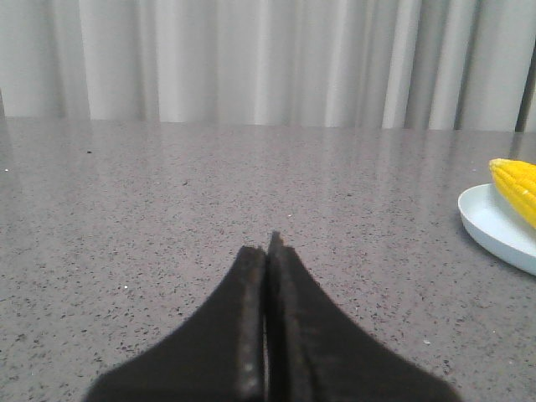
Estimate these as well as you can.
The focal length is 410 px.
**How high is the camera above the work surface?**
The camera is at 16.5 cm.

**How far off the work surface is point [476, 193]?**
Its height is 1.6 cm.

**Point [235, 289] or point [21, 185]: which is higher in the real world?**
It's point [235, 289].

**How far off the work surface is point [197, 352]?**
It's 11.7 cm up.

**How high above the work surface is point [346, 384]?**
It's 11.8 cm up.

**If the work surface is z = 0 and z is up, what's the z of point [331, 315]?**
It's 11.2 cm up.

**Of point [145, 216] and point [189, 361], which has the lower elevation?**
It's point [145, 216].

